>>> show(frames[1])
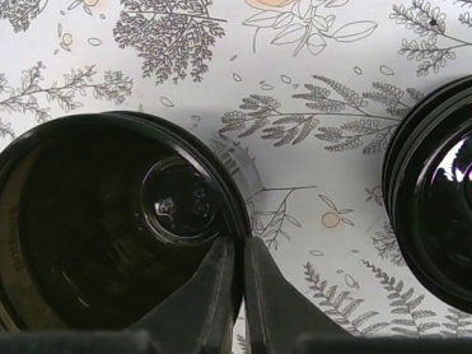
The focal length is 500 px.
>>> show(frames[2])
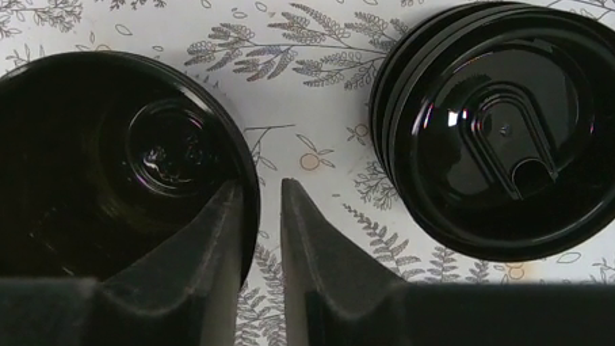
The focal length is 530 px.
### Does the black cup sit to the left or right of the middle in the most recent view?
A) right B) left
B) left

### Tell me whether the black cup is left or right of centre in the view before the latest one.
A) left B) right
A) left

